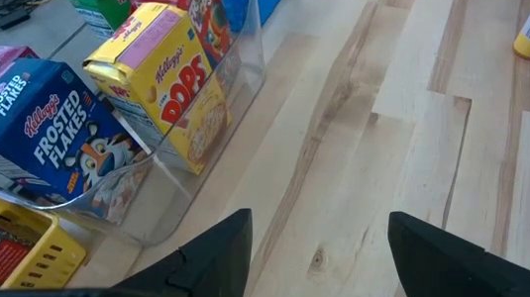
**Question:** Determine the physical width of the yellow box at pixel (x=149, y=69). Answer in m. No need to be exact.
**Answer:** 0.08 metres

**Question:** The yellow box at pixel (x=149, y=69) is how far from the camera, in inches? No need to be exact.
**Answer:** 8 inches

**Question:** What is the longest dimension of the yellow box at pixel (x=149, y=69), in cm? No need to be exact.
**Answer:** 13 centimetres

